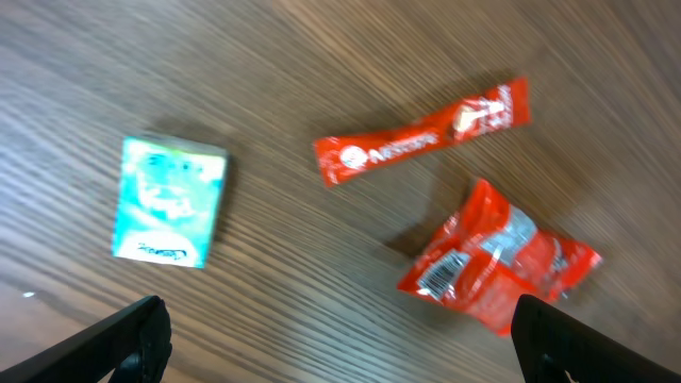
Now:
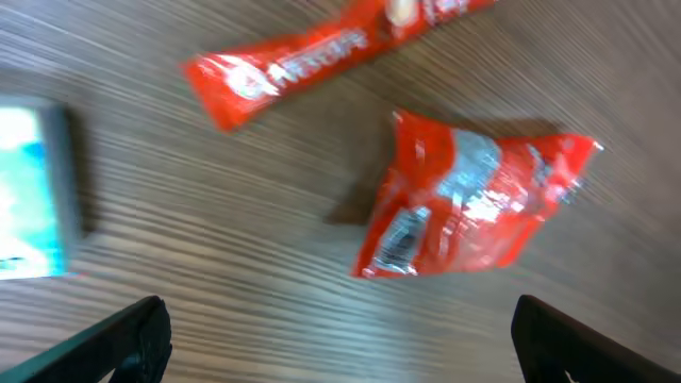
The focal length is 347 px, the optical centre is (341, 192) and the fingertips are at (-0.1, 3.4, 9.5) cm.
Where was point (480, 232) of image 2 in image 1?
[500, 291]
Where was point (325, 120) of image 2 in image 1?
[393, 187]
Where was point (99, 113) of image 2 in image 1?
[248, 161]
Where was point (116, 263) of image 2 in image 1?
[225, 266]
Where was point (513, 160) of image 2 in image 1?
[541, 244]
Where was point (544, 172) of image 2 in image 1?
[559, 264]
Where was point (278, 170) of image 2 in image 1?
[352, 218]
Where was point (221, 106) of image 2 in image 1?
[331, 170]
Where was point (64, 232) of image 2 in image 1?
[209, 239]
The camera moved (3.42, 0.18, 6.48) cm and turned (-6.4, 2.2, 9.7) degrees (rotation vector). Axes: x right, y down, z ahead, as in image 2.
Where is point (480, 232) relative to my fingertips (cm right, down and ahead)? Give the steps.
Same point in image 1: (500, 291)
Lens distortion: small, but the point shifts too little to triangulate reliably
Depth by eye ~ 20.7 cm
Right of the camera = (x - centre x) * depth / focal length = (480 - 341) * 20.7 / 347 = 8.3 cm
Down from the camera = (y - centre y) * depth / focal length = (232 - 192) * 20.7 / 347 = 2.4 cm
From the fingertips = (right, down, depth) - fingertips = (8.3, 2.4, 20.7) - (-0.1, 3.4, 9.5) = (8.4, -1.0, 11.2) cm
Between the fingers? no
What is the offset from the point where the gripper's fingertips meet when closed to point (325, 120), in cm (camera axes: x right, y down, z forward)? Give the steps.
Same point in image 1: (393, 187)
Lens distortion: small
Without the rotation = (393, 187) rotated by (6.4, -2.2, -9.7) degrees = (375, 141)
Parallax in x = 375 - 325 = 50 px
Pixels from centre = 375 - 341 = 34 px
Depth = (focal length * move right - pixels from centre * move ahead) / parallax = (347 * 3.42 - 34 * 6.48) / 50 = (1186.74 - 220.32) / 50 = 966.42 / 50 = 19.3 cm
Right of the camera = (x - centre x) * depth / focal length = (325 - 341) * 19.3 / 347 = -0.9 cm
Down from the camera = (y - centre y) * depth / focal length = (120 - 192) * 19.3 / 347 = -4.0 cm
From the fingertips = (right, down, depth) - fingertips = (-0.9, -4.0, 19.3) - (-0.1, 3.4, 9.5) = (-0.8, -7.4, 9.8) cm
Between the fingers? no
